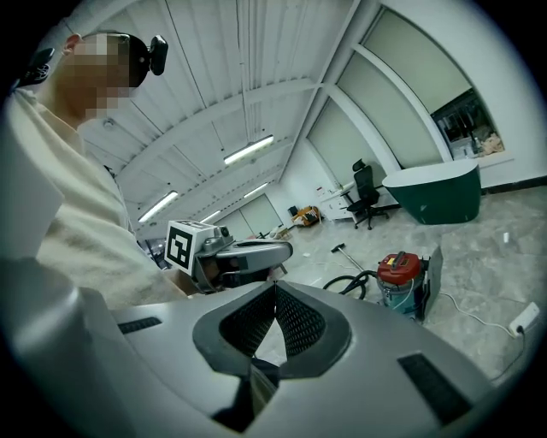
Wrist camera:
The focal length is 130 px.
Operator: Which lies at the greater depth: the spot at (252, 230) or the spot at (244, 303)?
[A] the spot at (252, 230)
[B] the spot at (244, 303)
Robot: A
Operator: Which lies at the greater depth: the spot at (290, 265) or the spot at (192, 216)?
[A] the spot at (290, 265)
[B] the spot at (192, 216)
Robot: B
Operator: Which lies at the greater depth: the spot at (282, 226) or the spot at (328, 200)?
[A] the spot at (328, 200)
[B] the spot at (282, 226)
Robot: B
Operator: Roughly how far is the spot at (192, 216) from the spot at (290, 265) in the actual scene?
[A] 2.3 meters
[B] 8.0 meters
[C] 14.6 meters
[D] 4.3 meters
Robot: D
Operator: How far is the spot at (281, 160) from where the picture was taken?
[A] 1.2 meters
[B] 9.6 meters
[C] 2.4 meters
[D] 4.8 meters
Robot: D
